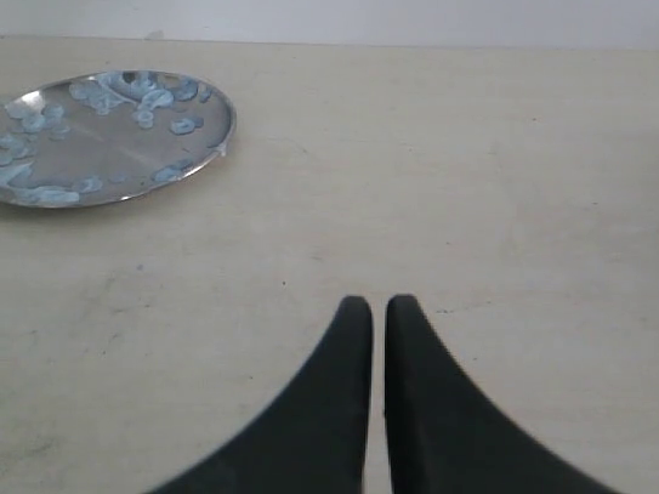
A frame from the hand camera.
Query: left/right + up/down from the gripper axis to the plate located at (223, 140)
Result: left: 4.8in / down: 2.5in
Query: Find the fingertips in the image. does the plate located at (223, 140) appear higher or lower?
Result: higher
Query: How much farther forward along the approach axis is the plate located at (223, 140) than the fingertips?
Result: 13.7in
